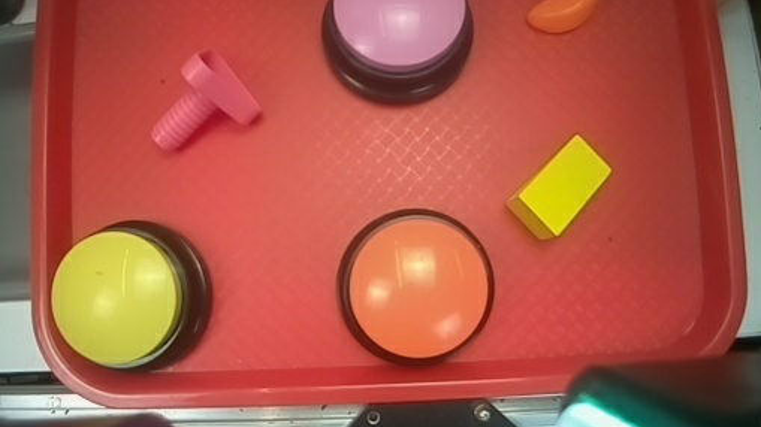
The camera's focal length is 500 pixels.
[request] Measure how far the orange button seen at column 416, row 285 and the pink bolt seen at column 201, row 97 are from each other.
[reply] approx. 157 millimetres
[request] Which one is more distant from the lens: the red tray seen at column 274, row 97 or the big yellow button seen at column 115, row 299?
[reply] the red tray
[request] How long do you think the small yellow block seen at column 561, row 185 is?
[reply] approx. 59 millimetres
[request] With the gripper opened to 20 millimetres, will the small yellow block seen at column 561, row 185 fit between the fingers? (Y/N)
[reply] N
